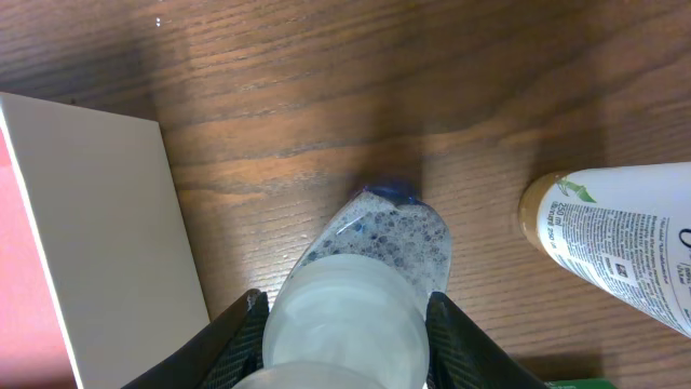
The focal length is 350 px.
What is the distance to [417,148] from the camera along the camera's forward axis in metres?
0.199

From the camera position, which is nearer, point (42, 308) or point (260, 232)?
point (260, 232)

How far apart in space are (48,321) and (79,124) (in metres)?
0.163

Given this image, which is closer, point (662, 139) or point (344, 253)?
point (344, 253)

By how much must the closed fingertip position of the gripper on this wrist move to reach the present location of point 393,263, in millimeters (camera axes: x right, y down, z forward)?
(16, -13, 12)

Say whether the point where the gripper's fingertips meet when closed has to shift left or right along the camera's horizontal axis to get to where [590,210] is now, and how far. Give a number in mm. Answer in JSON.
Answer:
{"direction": "right", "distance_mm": 92}

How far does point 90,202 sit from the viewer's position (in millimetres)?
151

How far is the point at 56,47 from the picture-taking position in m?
0.220

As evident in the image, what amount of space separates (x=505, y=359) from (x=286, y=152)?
0.168m

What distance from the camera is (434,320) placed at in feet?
0.273

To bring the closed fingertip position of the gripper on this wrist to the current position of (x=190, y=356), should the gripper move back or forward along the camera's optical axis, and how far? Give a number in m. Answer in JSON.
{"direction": "back", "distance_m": 0.032}

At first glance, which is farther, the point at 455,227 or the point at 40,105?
the point at 455,227

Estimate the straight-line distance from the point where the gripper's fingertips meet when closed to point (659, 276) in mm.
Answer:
91

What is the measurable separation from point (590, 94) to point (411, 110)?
95 millimetres

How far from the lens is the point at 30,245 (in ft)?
0.761

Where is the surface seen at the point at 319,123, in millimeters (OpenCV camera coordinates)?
(-14, -40, 204)

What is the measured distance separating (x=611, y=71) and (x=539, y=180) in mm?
70

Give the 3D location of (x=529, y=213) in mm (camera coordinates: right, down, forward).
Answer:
(96, 10, 179)

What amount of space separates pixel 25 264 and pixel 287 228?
18.4cm

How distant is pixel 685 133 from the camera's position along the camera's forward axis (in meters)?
0.183

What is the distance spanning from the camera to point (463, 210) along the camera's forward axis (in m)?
0.199

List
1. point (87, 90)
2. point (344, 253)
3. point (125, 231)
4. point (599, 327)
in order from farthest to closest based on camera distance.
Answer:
point (87, 90) > point (599, 327) > point (125, 231) > point (344, 253)

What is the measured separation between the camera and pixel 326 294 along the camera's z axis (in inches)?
3.30

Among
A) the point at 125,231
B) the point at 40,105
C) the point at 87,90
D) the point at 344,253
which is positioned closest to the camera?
the point at 344,253

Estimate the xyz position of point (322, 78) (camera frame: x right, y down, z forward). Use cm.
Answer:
(-1.2, -6.6, 20.2)

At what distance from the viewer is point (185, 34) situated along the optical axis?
210 mm

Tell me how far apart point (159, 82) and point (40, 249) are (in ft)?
0.406
